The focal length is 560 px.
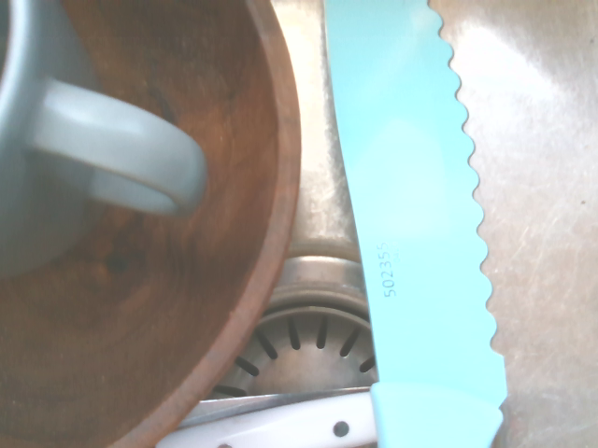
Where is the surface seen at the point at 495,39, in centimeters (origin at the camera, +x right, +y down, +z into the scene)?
(7.0, -6.4, 20.5)

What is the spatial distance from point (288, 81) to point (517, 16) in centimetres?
11.1

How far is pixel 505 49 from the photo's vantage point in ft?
0.671

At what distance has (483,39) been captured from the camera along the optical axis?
0.672 ft

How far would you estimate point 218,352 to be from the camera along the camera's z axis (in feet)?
0.432

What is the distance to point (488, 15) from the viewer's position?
20.6 cm

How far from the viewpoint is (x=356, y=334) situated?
0.640ft

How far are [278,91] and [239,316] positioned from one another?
0.056 m

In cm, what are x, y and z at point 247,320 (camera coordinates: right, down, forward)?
(-1.2, 2.4, 13.3)

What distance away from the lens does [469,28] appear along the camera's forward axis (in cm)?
20.5

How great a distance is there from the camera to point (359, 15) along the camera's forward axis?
0.658ft

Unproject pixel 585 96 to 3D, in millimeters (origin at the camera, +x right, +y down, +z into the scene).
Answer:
(101, -43, 203)

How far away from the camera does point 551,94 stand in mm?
203

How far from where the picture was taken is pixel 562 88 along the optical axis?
203 millimetres
